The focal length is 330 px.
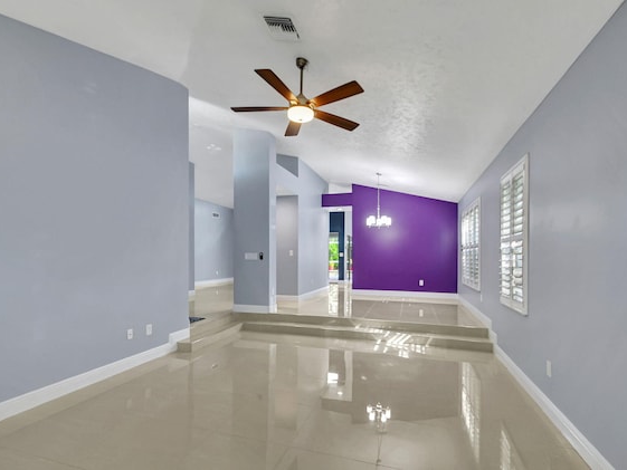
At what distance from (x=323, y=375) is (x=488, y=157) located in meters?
3.88

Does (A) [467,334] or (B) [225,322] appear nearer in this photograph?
(A) [467,334]

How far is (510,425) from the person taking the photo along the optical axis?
2674mm

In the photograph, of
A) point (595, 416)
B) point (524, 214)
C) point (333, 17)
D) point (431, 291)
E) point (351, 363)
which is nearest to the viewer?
point (595, 416)

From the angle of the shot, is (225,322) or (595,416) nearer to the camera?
(595,416)

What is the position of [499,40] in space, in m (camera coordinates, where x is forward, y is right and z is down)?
(2.33, 1.34, -1.40)

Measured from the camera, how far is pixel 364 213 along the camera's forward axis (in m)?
9.31

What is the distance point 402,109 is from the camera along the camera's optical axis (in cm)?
386

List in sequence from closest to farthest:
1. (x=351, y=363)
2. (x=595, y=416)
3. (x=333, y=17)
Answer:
1. (x=595, y=416)
2. (x=333, y=17)
3. (x=351, y=363)

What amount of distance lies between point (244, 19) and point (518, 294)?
3.94m

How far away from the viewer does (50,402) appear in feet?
10.8

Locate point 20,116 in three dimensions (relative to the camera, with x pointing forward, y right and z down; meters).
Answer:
(3.17, -2.66, -1.08)

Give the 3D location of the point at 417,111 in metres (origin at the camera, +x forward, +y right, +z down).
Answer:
(3.78, 1.20, -1.43)

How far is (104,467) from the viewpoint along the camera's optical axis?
2.28 m

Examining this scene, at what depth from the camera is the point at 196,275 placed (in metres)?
10.9

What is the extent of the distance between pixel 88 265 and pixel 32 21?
7.75 ft

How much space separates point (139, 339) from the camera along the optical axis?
14.2 feet

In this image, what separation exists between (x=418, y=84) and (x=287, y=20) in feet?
4.42

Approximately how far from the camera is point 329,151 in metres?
6.59

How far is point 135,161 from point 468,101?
3927 mm

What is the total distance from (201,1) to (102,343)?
143 inches

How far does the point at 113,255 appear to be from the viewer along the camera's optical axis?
3997mm

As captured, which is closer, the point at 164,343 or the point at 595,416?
the point at 595,416
